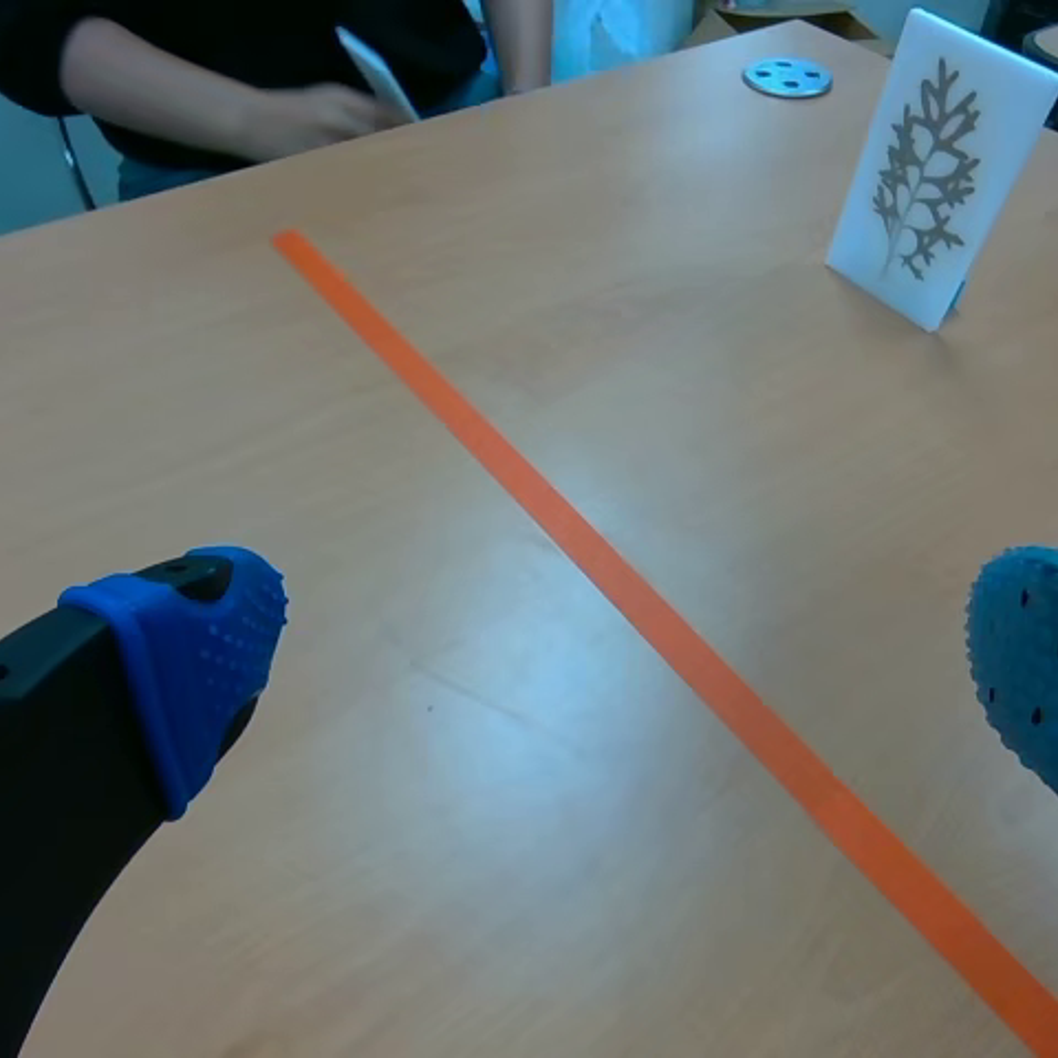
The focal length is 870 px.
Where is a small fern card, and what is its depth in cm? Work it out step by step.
Position in the image: (959, 115)
Edges: (871, 291), (988, 44)
Size in pixels = √((988 - 871)² + (291 - 44)²) = 273 px
Actual size ≈ 14.3 cm
Distance = focal length · actual size / size in pixels = 870 · 14.3 / 273 = 45.6 cm
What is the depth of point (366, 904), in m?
0.294
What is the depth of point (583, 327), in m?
0.502
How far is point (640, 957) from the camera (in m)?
0.286
